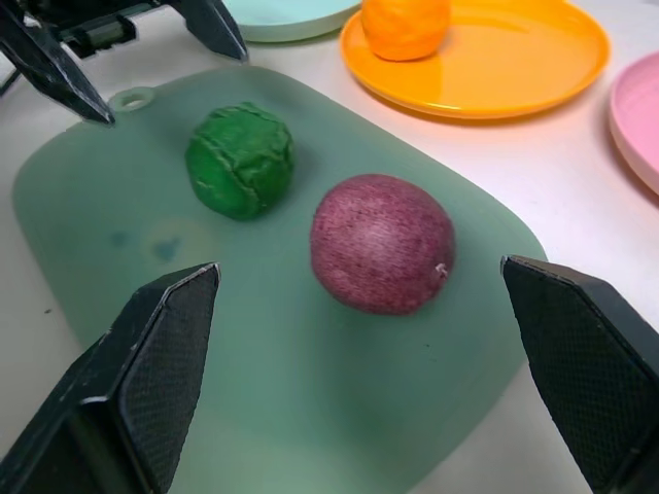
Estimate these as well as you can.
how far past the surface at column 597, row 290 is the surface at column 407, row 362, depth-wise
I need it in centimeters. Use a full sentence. The difference in camera distance, the surface at column 407, row 362 minus the surface at column 597, row 290, is 10.2 cm.
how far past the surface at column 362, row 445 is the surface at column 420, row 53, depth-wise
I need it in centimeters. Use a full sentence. The difference in camera distance, the surface at column 420, row 53 minus the surface at column 362, row 445, is 16.6 cm.
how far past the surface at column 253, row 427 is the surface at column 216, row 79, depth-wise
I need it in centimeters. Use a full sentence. The difference in camera distance, the surface at column 216, row 79 minus the surface at column 253, row 427, is 16.9 cm.
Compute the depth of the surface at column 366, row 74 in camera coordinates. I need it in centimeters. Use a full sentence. Along the camera's viewing axis, the surface at column 366, row 74 is 31.5 cm out.
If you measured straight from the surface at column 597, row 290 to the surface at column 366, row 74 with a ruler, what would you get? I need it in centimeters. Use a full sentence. The vector from the surface at column 597, row 290 to the surface at column 366, row 74 has a length of 28.2 cm.
